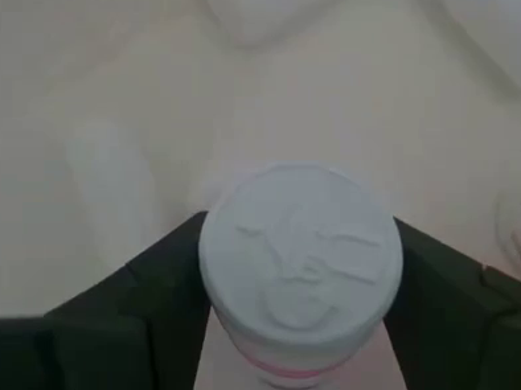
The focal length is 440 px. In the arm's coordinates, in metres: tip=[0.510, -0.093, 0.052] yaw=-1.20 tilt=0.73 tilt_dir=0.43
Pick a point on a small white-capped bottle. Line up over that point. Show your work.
Small white-capped bottle: at (300, 262)
Going straight down, the gripper lands at: (299, 240)
Offset right in the picture ≈ -0.001 m
Offset up in the picture ≈ -0.009 m
Picture right, in the arm's axes = (cos(yaw), sin(yaw)) = (cos(-1.20), sin(-1.20)) = (0.362, -0.932)
Picture up, in the arm's axes = (-sin(yaw), cos(yaw)) = (0.932, 0.362)
Move = offset right · picture right + offset up · picture up = -0.001 · (0.362, -0.932) + (-0.009) · (0.932, 0.362) = (-0.009, -0.002) m
Goal = tip + move = (0.510, -0.093) + (-0.009, -0.002) = (0.501, -0.095) m
Length of the move = √((-0.009)² + (-0.002)²) = 0.009 m
Lined up before the move (within 0.02 m)? 0.009 < 0.02, so yes
